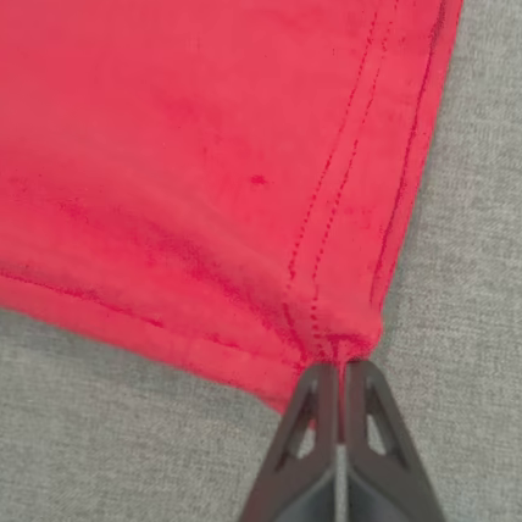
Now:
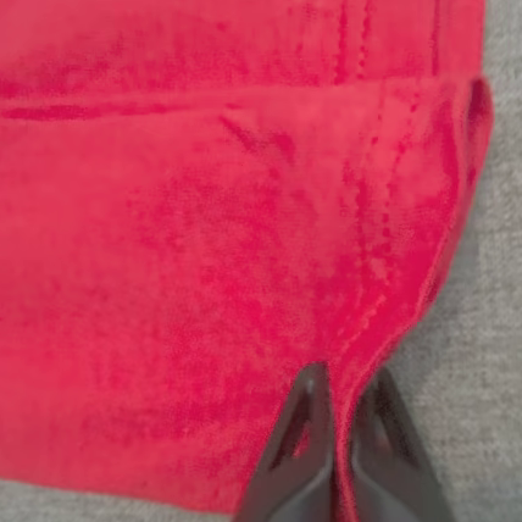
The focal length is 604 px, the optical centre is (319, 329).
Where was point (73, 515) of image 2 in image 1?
[86, 395]
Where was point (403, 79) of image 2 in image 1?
[351, 185]
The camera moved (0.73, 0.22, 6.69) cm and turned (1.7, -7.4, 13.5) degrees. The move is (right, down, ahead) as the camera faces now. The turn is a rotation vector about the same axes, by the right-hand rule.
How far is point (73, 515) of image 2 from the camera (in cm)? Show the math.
Same point in image 1: (86, 395)
Lens distortion: small
With the camera's turn undone = (86, 395) rotated by (-1.7, 7.4, -13.5) degrees = (193, 452)
Shift in x = 193 - 73 = 120 px
Pixels from centre = 193 - 319 = -126 px
Depth = (focal length · move right - pixels from centre · move ahead) / shift = (604 · 0.73 - (-126) · 6.69) / 120 = (440.92 - (-842.94)) / 120 = 1283.86 / 120 = 10.7 cm
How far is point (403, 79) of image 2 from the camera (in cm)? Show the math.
Same point in image 1: (351, 185)
Lens distortion: small
With the camera's turn undone = (351, 185) rotated by (-1.7, 7.4, -13.5) degrees = (396, 189)
Shift in y = 189 - 79 = 110 px
Pixels from centre = 189 - 329 = -140 px
Depth = (focal length · move down - pixels from centre · move ahead) / shift = (604 · 0.22 - (-140) · 6.69) / 110 = (132.88 - (-936.6)) / 110 = 1069.48 / 110 = 9.7 cm
